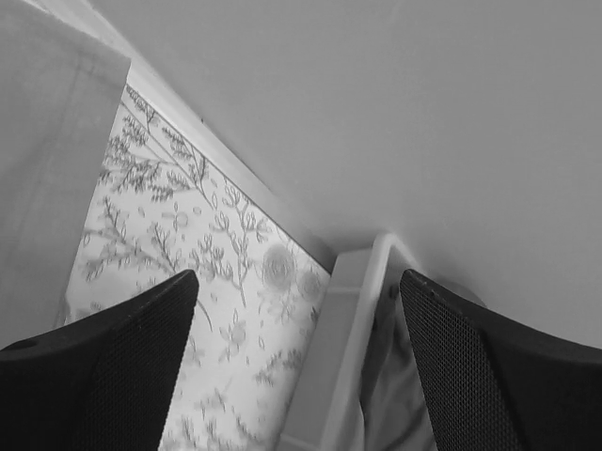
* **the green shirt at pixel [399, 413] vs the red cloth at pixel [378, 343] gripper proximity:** the red cloth
